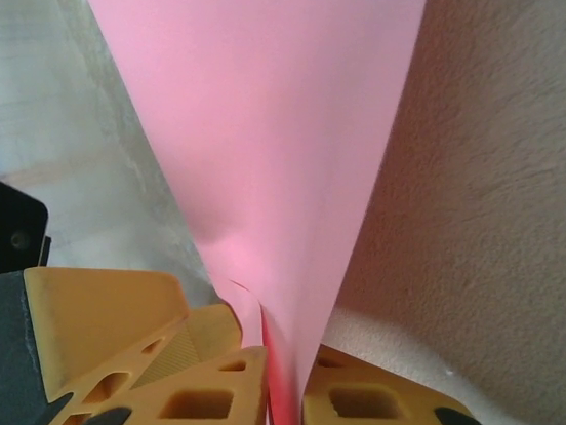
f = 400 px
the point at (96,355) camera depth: 3.8 in
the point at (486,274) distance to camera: 2.8 in
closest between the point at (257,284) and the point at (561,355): the point at (561,355)
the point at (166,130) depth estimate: 5.6 in
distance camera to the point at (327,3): 2.8 in
